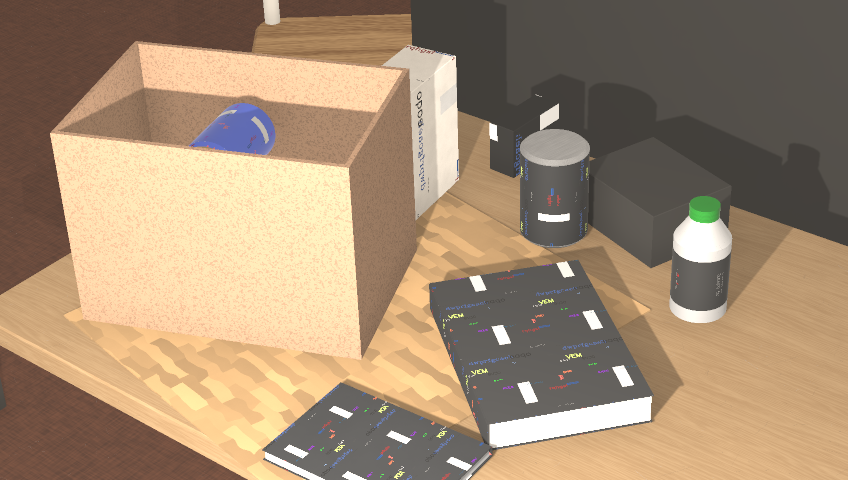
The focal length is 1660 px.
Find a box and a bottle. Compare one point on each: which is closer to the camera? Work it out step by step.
Box: at (518, 129), depth ≈ 188.7 cm
Bottle: at (701, 263), depth ≈ 163.0 cm
Compare the depths: 163.0 < 188.7
Closer to the camera: bottle
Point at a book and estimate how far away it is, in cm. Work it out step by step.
Location: (538, 355)
Edge pixels: (454, 368), (621, 338)
Span in the image = √((621 − 454)² + (368 − 338)²) = 170 px
Actual span ≈ 16.4 cm
Depth = focal length × actual span / span in the image = 1660 × 16.4 / 170 = 160.1 cm
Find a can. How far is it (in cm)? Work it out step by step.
Location: (554, 188)
Edge pixels: (555, 129), (555, 247)
Span in the image = 247 − 129 = 118 px
Actual span ≈ 12.6 cm
Depth = focal length × actual span / span in the image = 1660 × 12.6 / 118 = 177.3 cm
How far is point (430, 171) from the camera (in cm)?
184.3
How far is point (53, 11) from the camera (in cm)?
419.0
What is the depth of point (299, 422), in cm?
153.7
